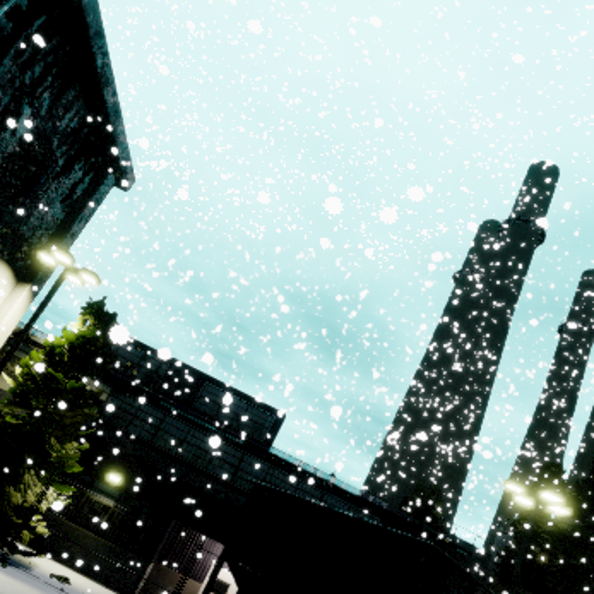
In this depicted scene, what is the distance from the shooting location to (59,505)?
744 cm

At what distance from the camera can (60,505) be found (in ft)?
24.4

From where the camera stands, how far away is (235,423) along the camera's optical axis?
26829 millimetres

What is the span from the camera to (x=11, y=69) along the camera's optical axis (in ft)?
54.4

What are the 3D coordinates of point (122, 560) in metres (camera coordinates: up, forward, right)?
(-10.74, 20.67, -7.09)

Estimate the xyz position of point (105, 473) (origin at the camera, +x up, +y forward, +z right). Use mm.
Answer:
(-7536, 21994, -8122)

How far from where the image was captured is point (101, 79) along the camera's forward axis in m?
19.5

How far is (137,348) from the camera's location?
27.6 m

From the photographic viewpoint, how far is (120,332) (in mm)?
4609

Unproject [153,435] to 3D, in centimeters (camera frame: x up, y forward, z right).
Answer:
(-618, 2309, -632)

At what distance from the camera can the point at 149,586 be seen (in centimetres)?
2212

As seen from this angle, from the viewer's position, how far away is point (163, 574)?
73.5ft

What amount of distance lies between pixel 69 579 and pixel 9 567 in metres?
2.27
